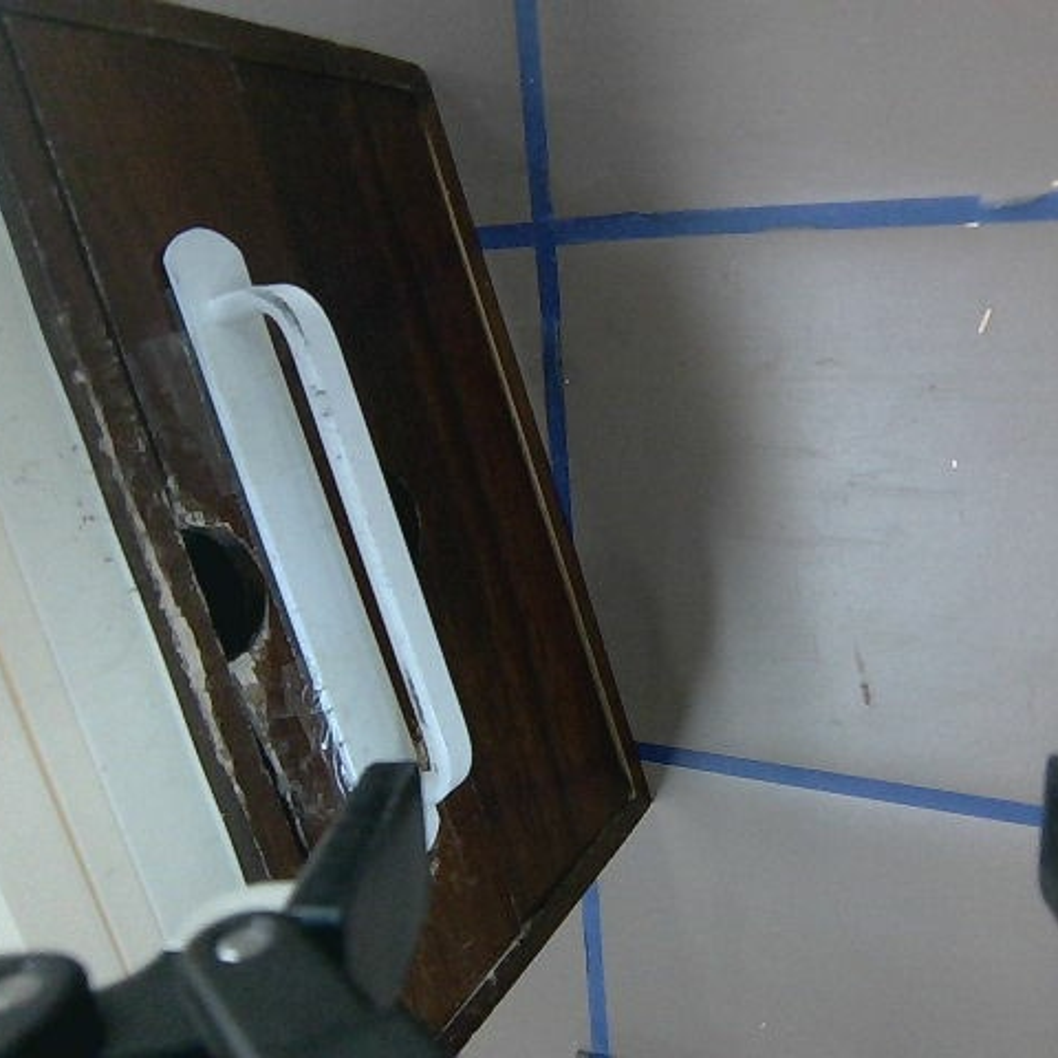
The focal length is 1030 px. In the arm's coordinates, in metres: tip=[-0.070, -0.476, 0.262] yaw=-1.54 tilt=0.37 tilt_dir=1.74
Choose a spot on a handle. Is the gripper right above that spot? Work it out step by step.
Handle: pixel (221, 303)
Spot straight below the gripper: (949, 461)
Error right in the picture ≈ -0.184 m
Error up in the picture ≈ 0.068 m
Picture right, in the arm's axes = (cos(yaw), sin(yaw)) = (cos(-1.54), sin(-1.54)) = (0.031, -1.000)
Picture up, in the arm's axes = (-sin(yaw), cos(yaw)) = (1.000, 0.031)
Move = error right × picture right + error up × picture up = -0.184 × (0.031, -1.000) + 0.068 × (1.000, 0.031) = (0.062, 0.186) m
Goal = tip + move = (-0.070, -0.476) + (0.062, 0.186) = (-0.008, -0.290) m
Distance to move = √(0.062² + 0.186²) = 0.196 m
Lined up (within 0.02 m)? 0.196 ≥ 0.02, so no
